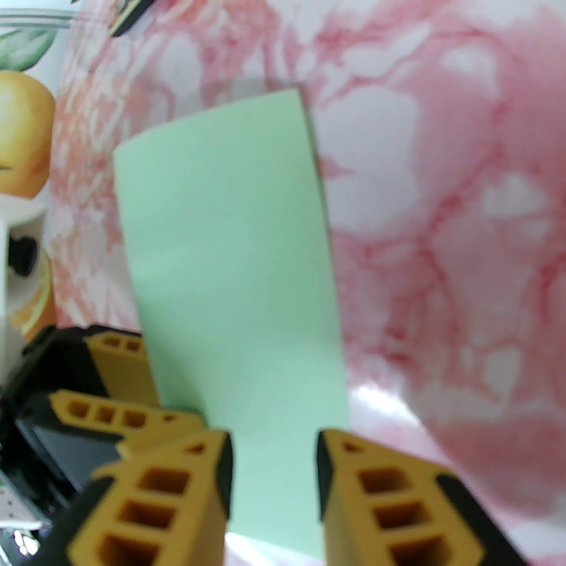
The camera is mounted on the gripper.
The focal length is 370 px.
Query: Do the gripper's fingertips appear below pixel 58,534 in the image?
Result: no
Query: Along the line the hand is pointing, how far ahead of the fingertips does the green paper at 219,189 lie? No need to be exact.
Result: 7 centimeters
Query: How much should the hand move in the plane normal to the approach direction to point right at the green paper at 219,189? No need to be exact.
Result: left by 2 centimeters / up by 5 centimeters
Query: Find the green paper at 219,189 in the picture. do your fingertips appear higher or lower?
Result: lower
